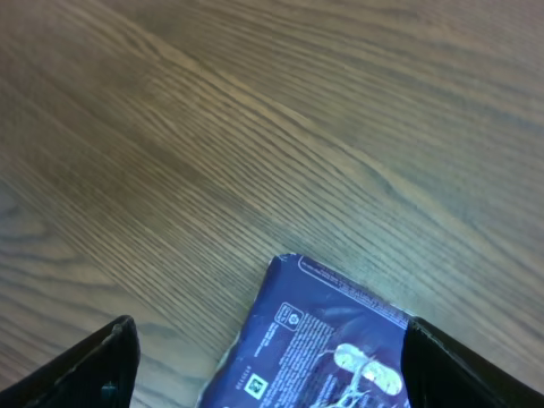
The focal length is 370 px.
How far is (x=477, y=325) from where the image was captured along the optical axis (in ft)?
0.72

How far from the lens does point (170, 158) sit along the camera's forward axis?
0.851ft

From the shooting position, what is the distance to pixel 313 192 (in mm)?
247

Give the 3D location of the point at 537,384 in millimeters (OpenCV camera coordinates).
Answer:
(152, 104, 211)

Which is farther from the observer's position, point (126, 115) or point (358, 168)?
point (126, 115)

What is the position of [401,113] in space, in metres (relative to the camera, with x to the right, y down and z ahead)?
(0.091, -0.063, 0.258)

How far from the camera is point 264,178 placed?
0.825 ft

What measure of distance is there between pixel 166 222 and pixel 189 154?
5.1cm

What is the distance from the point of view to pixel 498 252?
23.0 cm

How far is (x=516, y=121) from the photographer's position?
0.25m

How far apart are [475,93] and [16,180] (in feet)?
1.10

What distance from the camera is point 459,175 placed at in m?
0.24

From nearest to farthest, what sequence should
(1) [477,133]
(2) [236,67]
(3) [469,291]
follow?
(3) [469,291] → (1) [477,133] → (2) [236,67]

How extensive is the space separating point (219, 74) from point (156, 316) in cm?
17.7

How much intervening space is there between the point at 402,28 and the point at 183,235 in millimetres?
221

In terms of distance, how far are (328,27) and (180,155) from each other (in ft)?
0.49

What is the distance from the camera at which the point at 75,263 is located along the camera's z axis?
0.24 metres

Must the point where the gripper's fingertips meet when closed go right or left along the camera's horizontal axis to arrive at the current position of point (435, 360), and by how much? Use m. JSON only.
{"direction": "right", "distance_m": 0.035}

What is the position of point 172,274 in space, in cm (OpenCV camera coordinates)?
(-6.5, 4.6, 23.9)

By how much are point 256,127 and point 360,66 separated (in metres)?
0.09

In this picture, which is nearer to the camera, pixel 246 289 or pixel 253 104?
pixel 246 289

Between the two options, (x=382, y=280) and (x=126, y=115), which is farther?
(x=126, y=115)

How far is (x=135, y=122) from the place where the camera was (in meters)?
0.27

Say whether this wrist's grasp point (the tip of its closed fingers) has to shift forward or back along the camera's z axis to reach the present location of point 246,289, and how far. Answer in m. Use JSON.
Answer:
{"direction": "forward", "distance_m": 0.139}

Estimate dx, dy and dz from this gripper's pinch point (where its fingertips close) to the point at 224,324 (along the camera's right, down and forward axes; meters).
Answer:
(-0.028, 0.041, 0.134)

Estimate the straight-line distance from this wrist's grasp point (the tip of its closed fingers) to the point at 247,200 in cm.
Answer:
15.8

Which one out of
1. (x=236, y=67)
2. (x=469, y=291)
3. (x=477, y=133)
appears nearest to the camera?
(x=469, y=291)
